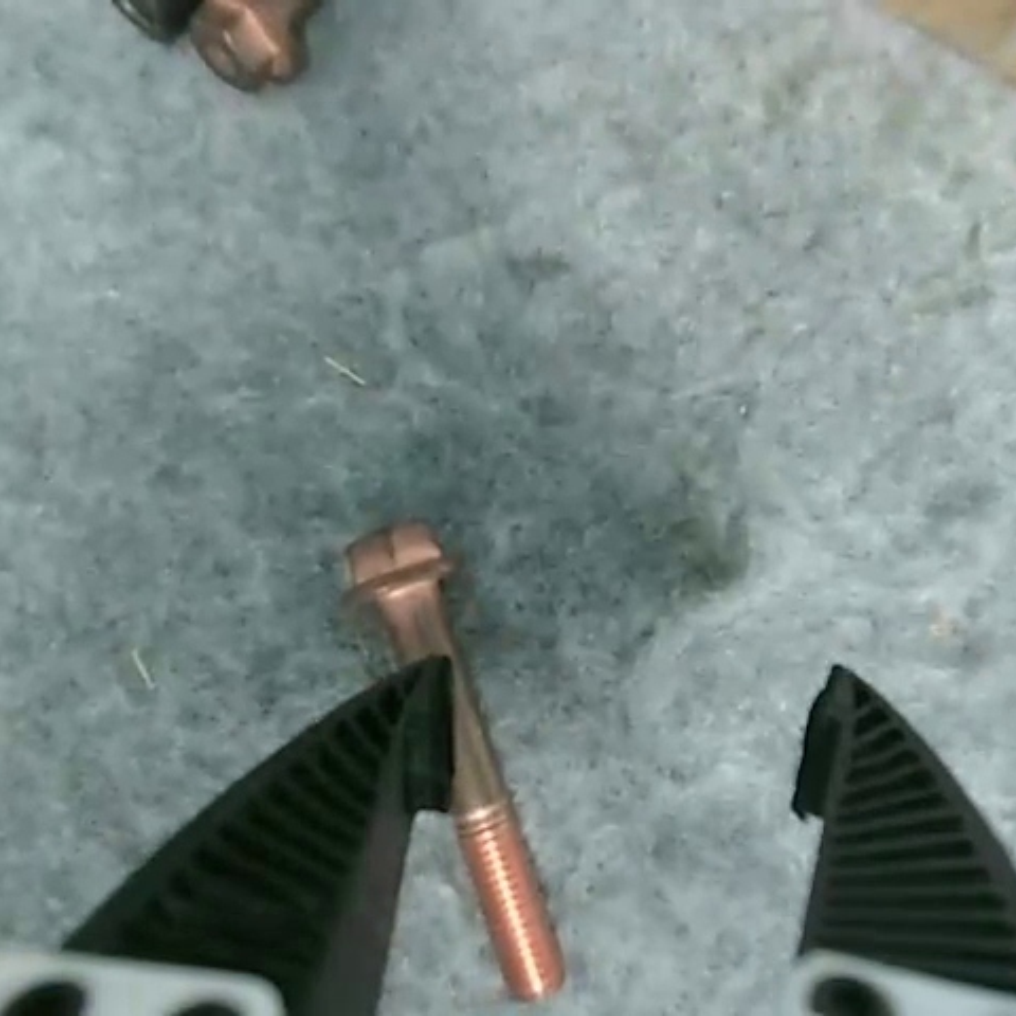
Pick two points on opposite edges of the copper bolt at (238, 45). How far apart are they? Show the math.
Physical size ≈ 1.9 cm
Edges: (195, 45), (305, 45)
Size in pixels = 305 - 195 = 110 px
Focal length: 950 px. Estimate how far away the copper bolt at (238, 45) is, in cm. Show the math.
Distance = focal length · physical size / size in pixels = 950 · 1.9 / 110 = 16.4 cm
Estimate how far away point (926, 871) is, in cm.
9.0
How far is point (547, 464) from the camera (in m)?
0.163
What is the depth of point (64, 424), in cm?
16.0
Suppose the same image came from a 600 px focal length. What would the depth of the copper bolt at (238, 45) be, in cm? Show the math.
Distance = focal length · physical size / size in pixels = 600 · 1.9 / 110 = 10.4 cm
